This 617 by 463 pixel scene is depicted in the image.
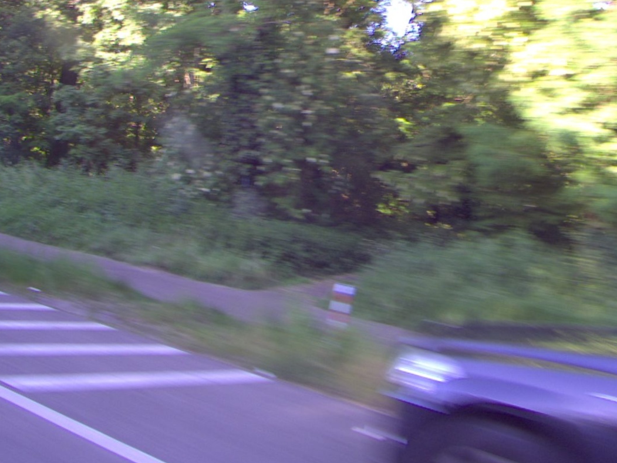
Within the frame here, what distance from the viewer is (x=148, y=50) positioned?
10895 mm

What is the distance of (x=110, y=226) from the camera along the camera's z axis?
44.0 feet

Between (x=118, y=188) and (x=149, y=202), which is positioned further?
(x=118, y=188)

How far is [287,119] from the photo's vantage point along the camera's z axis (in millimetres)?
12750

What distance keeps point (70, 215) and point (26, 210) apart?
4.32 feet

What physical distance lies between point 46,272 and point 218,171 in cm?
561

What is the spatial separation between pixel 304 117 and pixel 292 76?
1786mm

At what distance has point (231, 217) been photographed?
13.9 metres

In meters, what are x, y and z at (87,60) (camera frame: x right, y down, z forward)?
(-7.81, -5.82, 20.41)

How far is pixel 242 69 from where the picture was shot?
1336cm

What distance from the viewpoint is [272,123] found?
41.7 ft

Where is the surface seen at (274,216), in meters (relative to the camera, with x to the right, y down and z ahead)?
(-0.88, -0.38, 15.15)

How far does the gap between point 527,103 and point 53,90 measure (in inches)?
806

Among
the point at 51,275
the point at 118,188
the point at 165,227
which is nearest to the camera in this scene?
the point at 51,275

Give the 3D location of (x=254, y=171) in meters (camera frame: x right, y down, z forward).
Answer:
(-1.30, -1.41, 14.01)

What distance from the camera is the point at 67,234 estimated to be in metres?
13.0

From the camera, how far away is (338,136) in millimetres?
13539

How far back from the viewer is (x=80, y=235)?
12834 mm

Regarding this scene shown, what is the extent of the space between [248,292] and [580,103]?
6.58 m

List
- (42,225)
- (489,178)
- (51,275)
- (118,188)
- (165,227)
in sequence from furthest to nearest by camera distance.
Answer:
(118,188)
(42,225)
(165,227)
(489,178)
(51,275)

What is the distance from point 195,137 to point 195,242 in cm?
332

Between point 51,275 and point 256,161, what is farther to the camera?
point 256,161

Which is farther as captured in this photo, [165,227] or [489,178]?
[165,227]
